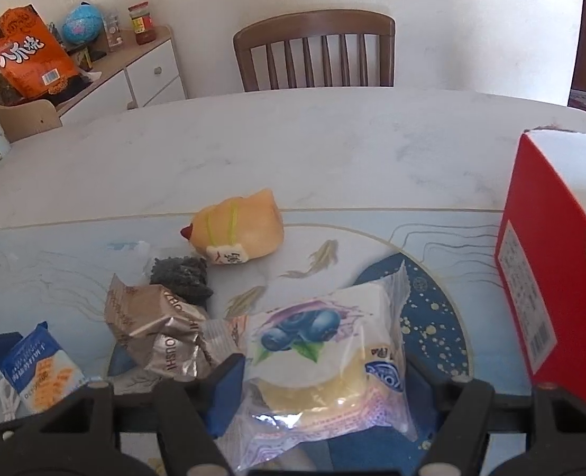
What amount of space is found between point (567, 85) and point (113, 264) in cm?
132.9

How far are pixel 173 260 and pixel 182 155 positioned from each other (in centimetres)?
21.5

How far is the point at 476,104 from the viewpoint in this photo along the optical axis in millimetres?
477

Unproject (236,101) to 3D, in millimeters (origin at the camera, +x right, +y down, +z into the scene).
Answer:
(-88, -207, 568)

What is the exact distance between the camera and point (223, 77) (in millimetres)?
1205

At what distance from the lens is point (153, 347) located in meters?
0.206

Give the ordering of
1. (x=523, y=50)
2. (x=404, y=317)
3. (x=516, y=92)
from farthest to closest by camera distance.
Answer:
1. (x=516, y=92)
2. (x=523, y=50)
3. (x=404, y=317)

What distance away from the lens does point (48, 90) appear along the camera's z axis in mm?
685

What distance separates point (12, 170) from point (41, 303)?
16.61 inches

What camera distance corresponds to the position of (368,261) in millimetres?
288

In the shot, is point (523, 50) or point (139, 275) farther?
point (523, 50)

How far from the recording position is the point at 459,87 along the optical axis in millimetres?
1091

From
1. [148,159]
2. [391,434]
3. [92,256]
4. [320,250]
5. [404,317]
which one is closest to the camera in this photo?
[391,434]

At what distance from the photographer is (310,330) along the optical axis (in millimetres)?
137

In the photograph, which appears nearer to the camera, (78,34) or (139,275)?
(139,275)

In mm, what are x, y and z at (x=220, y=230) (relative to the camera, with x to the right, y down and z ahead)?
(-52, -6, 278)

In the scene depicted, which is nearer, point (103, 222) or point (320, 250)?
point (320, 250)

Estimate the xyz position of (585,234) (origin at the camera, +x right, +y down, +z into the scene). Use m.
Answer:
(0.130, -0.004, 0.141)

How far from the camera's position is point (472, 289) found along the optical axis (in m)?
0.254

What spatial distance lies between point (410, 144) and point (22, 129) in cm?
78.9

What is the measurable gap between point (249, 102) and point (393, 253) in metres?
0.365

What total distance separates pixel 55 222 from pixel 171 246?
0.630ft

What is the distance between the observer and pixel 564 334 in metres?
0.157
